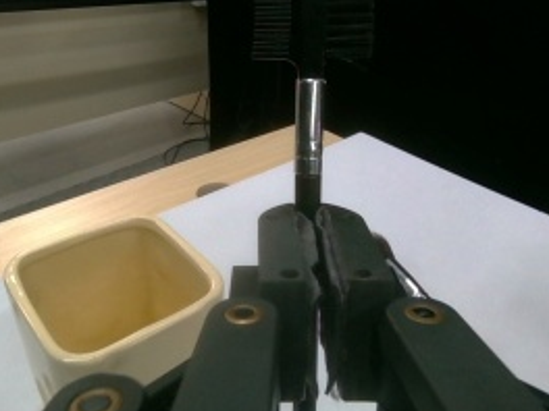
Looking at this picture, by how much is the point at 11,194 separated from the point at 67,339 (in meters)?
1.519

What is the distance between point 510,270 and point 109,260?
35.5 centimetres

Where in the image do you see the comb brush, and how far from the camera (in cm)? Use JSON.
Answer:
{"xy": [306, 121], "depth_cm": 10.8}

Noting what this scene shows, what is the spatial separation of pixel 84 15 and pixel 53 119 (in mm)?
341

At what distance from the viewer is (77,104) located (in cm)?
149.9

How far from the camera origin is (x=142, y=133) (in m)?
1.894

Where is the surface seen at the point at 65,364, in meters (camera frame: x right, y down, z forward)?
(-0.079, 0.060, 0.166)

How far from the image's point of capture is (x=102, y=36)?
1.457 metres

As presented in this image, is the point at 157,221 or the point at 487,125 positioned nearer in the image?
the point at 157,221

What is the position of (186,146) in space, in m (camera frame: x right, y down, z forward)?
(-0.392, -0.262, 1.998)

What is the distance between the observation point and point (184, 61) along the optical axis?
69.41 inches

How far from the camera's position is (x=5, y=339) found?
0.294 metres

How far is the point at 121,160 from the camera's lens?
178.9 centimetres

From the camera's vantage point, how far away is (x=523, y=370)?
325mm

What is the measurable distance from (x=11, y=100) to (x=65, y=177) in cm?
36.2

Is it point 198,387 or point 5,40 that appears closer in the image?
point 198,387

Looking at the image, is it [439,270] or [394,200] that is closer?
[439,270]

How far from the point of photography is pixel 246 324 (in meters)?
0.069
